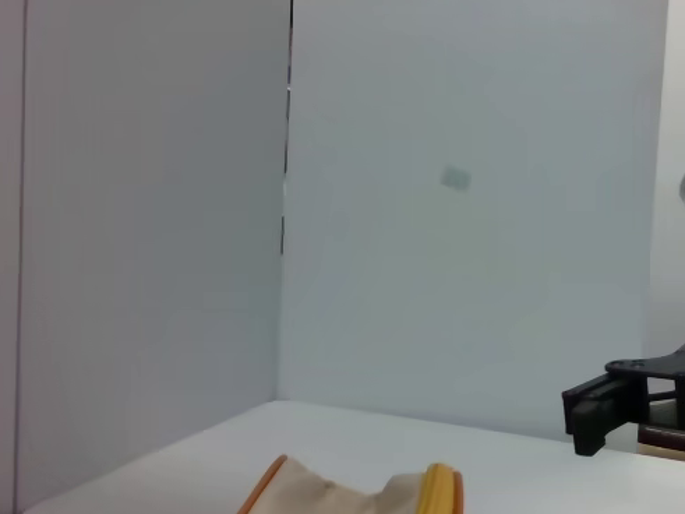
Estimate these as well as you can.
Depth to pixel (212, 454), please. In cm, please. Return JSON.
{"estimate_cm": 73.6}
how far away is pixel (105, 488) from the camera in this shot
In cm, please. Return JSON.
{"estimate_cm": 64.9}
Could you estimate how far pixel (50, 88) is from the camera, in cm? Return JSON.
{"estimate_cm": 59.8}
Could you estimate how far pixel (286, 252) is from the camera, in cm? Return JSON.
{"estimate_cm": 92.2}
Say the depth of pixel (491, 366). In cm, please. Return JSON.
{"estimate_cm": 86.2}
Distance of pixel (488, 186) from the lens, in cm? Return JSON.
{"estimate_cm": 85.9}
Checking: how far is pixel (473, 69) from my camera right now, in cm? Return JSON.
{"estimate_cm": 85.9}
